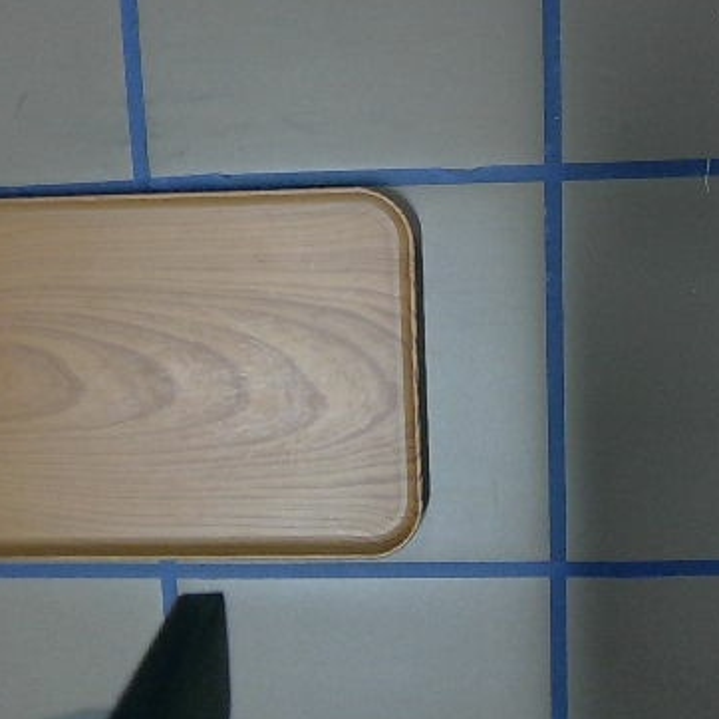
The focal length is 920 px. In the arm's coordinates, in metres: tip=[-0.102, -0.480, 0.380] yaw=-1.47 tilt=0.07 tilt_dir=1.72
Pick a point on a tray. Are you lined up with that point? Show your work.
Tray: pixel (157, 376)
Where the gripper would land: (496, 307)
Offset right in the image ≈ -0.204 m
Offset up in the image ≈ -0.041 m
Image right, in the arm's axes = (cos(yaw), sin(yaw)) = (cos(-1.47), sin(-1.47)) = (0.101, -0.995)
Image up, in the arm's axes = (-sin(yaw), cos(yaw)) = (0.995, 0.101)
Move = offset right * image right + offset up * image up = -0.204 * (0.101, -0.995) + (-0.041) * (0.995, 0.101) = (-0.061, 0.199) m
New position = tip + move = (-0.102, -0.480) + (-0.061, 0.199) = (-0.163, -0.281) m
Distance to move = sqrt((-0.061)^2 + 0.199^2) = 0.208 m
Lined up (within 0.02 m)? 0.208 >= 0.02, so no
